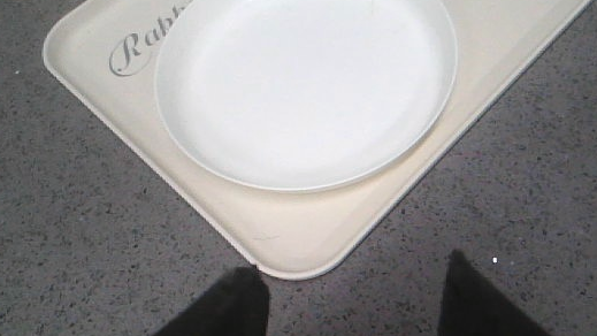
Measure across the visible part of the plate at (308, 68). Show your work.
Real size: about 18.4 cm
Opposite edges: (157, 70), (456, 70)
Size in the image = 456 - 157 = 299 px
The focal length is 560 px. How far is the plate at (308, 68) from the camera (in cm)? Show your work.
Distance from the camera = focal length * real size / size in the image = 560 * 18.4 / 299 = 34.5 cm
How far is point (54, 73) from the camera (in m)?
0.368
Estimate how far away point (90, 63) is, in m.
0.381
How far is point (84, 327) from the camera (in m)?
0.296
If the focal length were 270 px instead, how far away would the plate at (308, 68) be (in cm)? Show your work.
Distance from the camera = focal length * real size / size in the image = 270 * 18.4 / 299 = 16.6 cm
